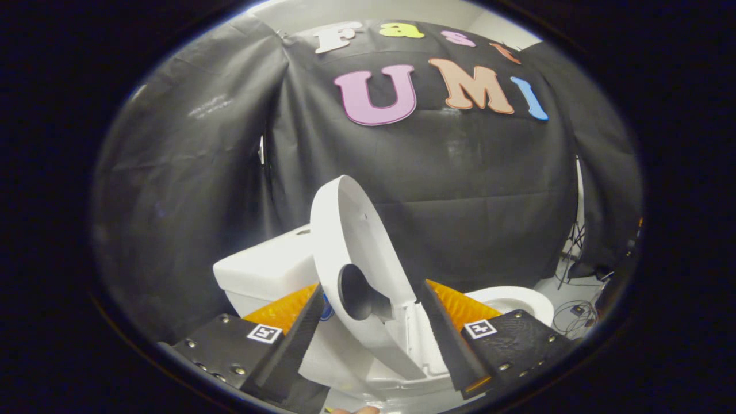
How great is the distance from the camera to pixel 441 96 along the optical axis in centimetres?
54.6

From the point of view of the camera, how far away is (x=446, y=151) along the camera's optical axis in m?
0.608

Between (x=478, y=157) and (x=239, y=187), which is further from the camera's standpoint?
(x=478, y=157)

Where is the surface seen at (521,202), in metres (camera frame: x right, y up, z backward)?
(0.599, 0.055, -0.584)

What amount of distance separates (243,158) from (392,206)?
56.4cm

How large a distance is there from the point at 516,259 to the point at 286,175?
3.342ft

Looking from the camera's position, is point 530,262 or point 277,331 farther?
point 530,262

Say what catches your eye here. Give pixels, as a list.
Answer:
- stand (572,252)
- seat ring (374,339)
- toilet lid (350,230)

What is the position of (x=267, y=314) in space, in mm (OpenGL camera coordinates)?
(-65, -71, -86)

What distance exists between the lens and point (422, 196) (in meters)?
0.650

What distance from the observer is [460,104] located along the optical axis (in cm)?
54.6

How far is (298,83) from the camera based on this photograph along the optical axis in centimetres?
59.3

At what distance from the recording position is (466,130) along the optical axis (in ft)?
1.888

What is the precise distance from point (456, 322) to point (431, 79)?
2.741ft

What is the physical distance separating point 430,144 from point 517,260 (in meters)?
0.674

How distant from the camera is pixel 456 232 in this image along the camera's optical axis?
0.650m

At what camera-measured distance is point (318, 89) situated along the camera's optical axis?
0.610m
